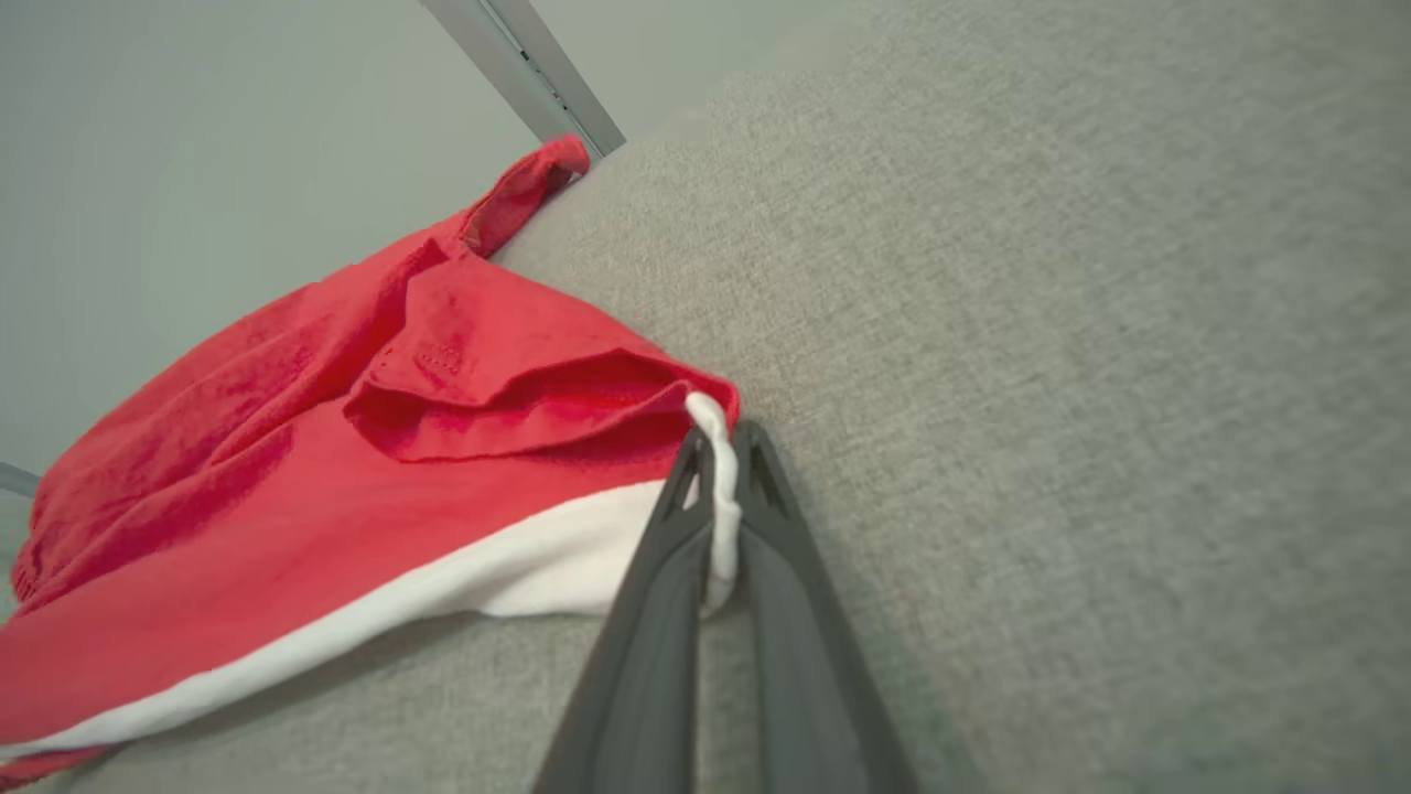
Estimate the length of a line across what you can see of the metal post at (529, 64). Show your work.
Real size ~ 7.0 cm
Opposite edges: (498, 91), (557, 41)
Size in pixels = sqrt((557 - 498)**2 + (91 - 41)**2) = 77 px
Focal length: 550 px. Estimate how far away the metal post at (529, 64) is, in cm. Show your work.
Distance = focal length * real size / size in pixels = 550 * 7.0 / 77 = 50.0 cm
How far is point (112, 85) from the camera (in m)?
0.443
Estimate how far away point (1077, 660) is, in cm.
6.8
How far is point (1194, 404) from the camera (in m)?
0.076
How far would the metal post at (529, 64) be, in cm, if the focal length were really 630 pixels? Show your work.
Distance = focal length * real size / size in pixels = 630 * 7.0 / 77 = 57.3 cm
